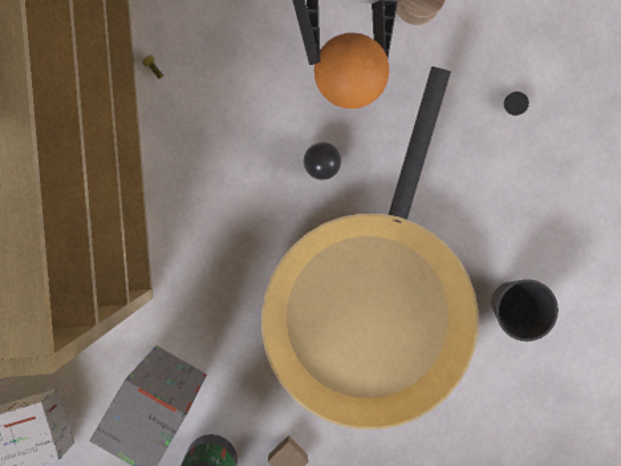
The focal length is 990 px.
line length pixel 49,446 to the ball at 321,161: 42.6cm.
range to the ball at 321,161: 109.0cm.
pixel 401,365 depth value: 114.0cm.
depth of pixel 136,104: 111.6cm.
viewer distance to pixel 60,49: 81.3cm.
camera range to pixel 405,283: 113.6cm.
